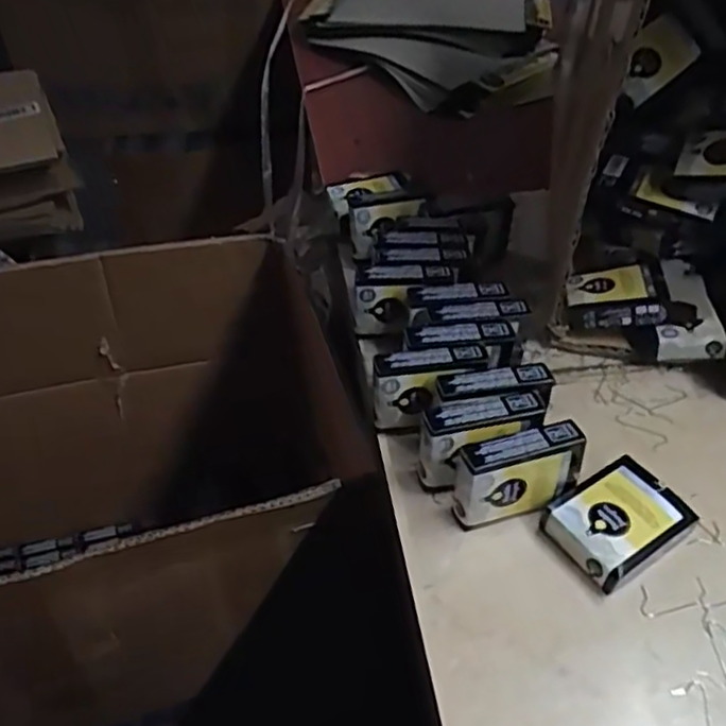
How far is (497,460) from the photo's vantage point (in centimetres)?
39.7

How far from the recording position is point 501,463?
1.305ft

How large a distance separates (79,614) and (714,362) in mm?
485

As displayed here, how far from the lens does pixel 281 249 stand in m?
0.742

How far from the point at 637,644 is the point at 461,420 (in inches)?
5.92

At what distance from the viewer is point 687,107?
53.0 centimetres

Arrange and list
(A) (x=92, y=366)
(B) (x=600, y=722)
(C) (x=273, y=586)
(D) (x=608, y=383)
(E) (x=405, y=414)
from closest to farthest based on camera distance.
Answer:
(B) (x=600, y=722), (E) (x=405, y=414), (D) (x=608, y=383), (C) (x=273, y=586), (A) (x=92, y=366)

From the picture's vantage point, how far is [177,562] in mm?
498

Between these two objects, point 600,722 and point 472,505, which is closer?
point 600,722

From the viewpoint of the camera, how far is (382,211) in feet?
1.951

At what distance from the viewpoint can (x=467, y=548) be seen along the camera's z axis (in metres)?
0.424

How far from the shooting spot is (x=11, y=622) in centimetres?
47.3

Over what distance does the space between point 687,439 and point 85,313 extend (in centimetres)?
58.3

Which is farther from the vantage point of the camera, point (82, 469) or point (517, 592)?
point (82, 469)

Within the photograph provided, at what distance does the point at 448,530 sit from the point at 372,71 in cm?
73.3

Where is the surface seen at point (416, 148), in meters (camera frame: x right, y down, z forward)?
(0.066, -0.264, 0.878)

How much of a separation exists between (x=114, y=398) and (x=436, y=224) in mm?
461

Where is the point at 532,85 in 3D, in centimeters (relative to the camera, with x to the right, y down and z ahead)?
(20.8, -34.1, 87.9)

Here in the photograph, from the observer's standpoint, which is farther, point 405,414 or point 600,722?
point 405,414

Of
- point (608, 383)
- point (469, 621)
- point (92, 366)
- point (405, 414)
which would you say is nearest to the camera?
point (469, 621)

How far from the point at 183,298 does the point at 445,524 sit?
1.479 feet

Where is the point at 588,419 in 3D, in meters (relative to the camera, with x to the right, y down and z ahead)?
(0.157, 0.039, 0.497)

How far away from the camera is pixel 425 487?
44.8 cm
